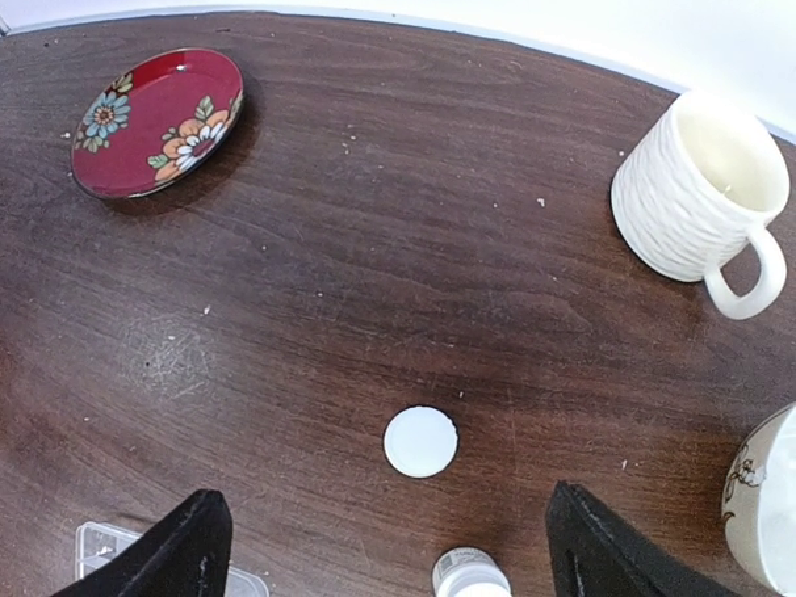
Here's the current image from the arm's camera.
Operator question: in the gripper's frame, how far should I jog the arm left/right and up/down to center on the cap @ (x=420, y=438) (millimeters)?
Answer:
Right by 14 millimeters, then down by 43 millimeters
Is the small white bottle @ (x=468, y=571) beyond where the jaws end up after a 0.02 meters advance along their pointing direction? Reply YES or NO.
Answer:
YES
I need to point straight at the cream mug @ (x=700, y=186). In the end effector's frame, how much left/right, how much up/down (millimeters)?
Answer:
Right by 164 millimeters, then up by 55 millimeters
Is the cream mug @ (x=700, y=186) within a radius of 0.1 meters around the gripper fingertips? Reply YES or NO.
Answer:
NO
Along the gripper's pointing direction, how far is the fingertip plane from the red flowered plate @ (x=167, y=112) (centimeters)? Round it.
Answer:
28 centimeters
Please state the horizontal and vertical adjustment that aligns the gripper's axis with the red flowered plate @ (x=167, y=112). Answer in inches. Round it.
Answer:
Left by 7 inches, then up by 3 inches
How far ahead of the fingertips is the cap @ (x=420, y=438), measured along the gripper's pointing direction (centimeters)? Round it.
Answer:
7 centimeters
